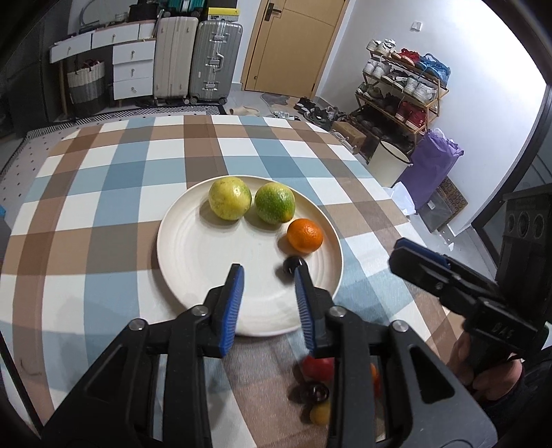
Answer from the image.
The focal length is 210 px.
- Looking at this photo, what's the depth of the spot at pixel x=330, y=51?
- around 2.12 metres
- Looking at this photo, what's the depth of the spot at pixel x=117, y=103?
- around 1.46 metres
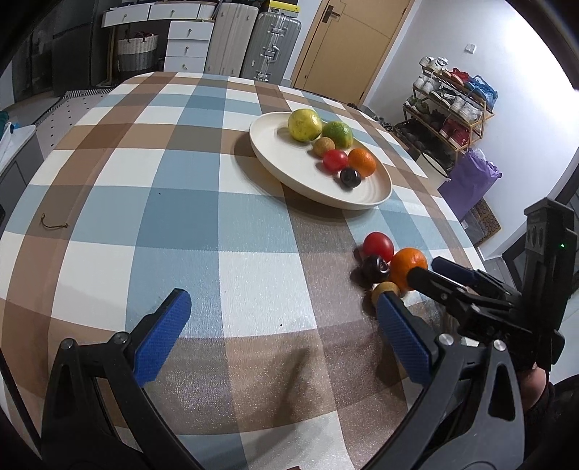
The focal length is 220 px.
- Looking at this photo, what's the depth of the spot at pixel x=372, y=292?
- around 0.20 metres
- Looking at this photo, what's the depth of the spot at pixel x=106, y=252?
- around 0.14 metres
